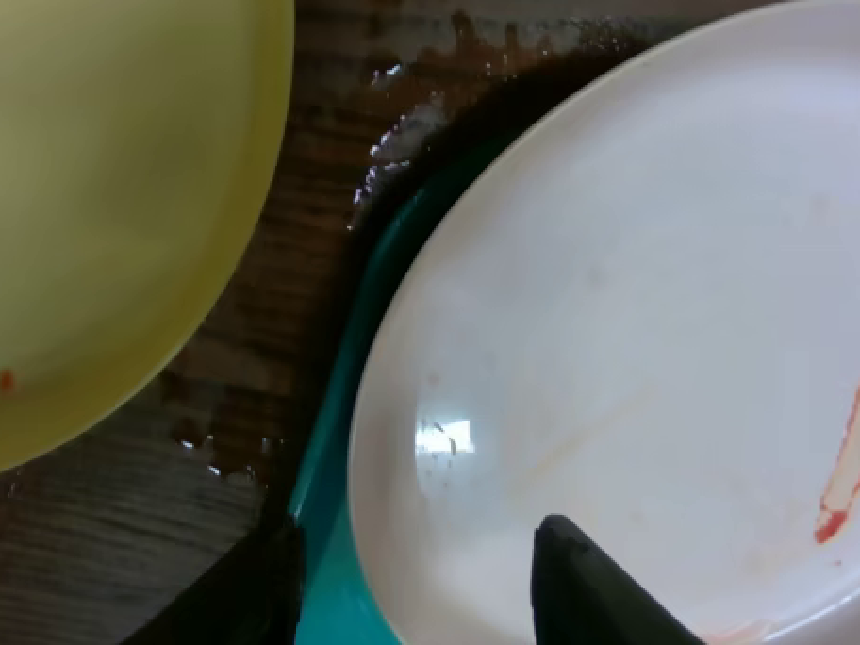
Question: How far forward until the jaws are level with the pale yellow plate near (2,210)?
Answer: 52 millimetres

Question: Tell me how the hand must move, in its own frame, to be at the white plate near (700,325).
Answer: right 65 millimetres, up 11 millimetres, forward 56 millimetres

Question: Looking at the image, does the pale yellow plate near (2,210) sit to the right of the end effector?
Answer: nope

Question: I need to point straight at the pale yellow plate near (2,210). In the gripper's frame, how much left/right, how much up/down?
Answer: left 85 millimetres, up 39 millimetres

